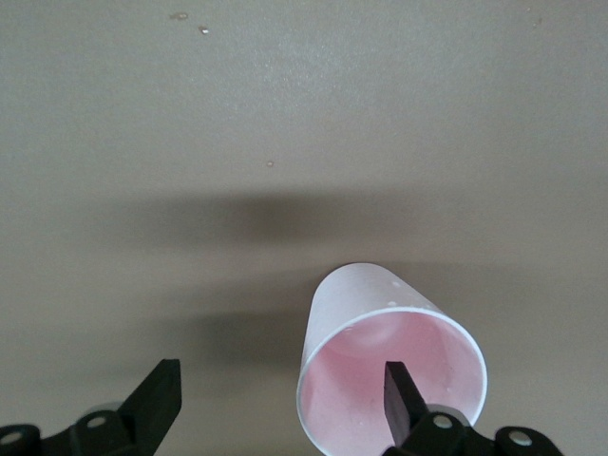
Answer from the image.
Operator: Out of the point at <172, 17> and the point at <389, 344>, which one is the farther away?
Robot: The point at <389, 344>.
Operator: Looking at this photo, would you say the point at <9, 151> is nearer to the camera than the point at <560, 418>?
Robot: Yes.
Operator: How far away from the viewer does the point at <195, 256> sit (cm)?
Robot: 21.4 cm.
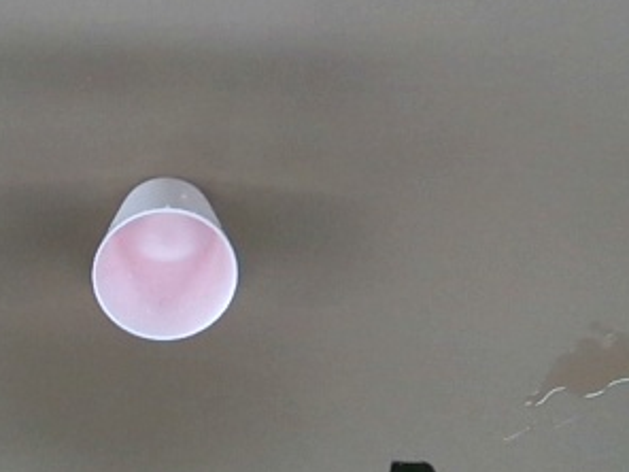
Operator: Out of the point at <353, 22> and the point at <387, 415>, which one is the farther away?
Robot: The point at <387, 415>.
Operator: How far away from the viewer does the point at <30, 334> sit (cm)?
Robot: 52.3 cm.
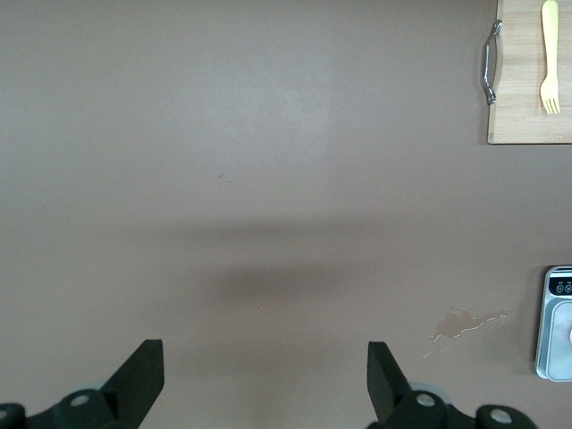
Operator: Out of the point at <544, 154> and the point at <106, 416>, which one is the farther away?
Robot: The point at <544, 154>.
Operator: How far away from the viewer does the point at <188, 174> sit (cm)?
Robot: 53.1 cm.
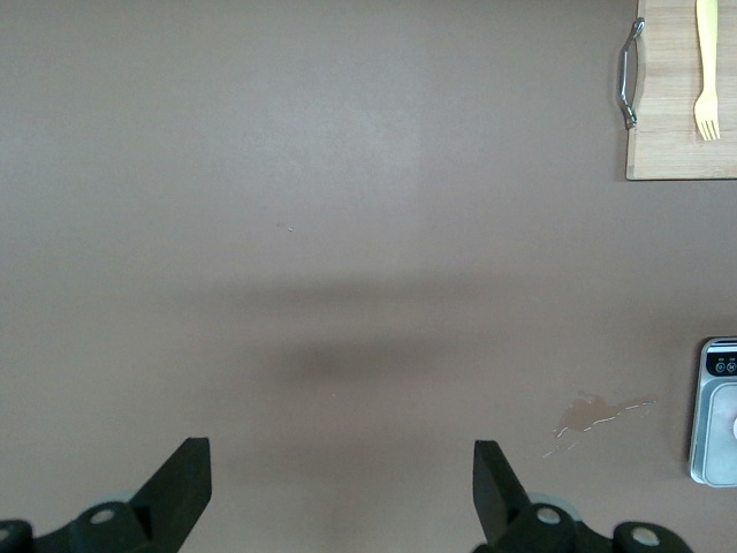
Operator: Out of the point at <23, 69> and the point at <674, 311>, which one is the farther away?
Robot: The point at <674, 311>.
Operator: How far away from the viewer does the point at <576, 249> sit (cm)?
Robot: 54.7 cm.
